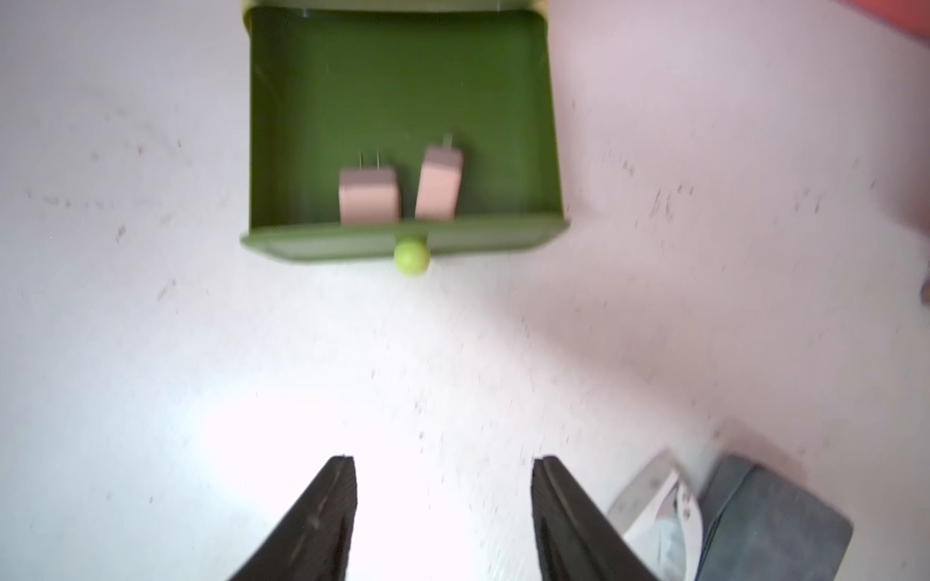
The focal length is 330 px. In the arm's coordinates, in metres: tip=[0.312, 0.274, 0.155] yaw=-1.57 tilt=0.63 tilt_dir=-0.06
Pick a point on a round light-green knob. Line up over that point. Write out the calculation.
Round light-green knob: at (411, 256)
Where the gripper would land: (443, 400)
Offset right in the image: about -0.022 m
Offset up in the image: about 0.087 m
Image right, in the arm's axes = (cos(yaw), sin(yaw)) = (cos(-1.57), sin(-1.57)) = (0.001, -1.000)
Image up, in the arm's axes = (-sin(yaw), cos(yaw)) = (1.000, 0.001)
Move = offset right * image right + offset up * image up = -0.022 * (0.001, -1.000) + 0.087 * (1.000, 0.001) = (0.087, 0.022) m
New position = tip + move = (0.312, 0.274) + (0.087, 0.022) = (0.399, 0.296) m
Length of the move = sqrt(0.087^2 + 0.022^2) = 0.090 m
Lined up already (within 0.02 m)? 0.090 >= 0.02, so no
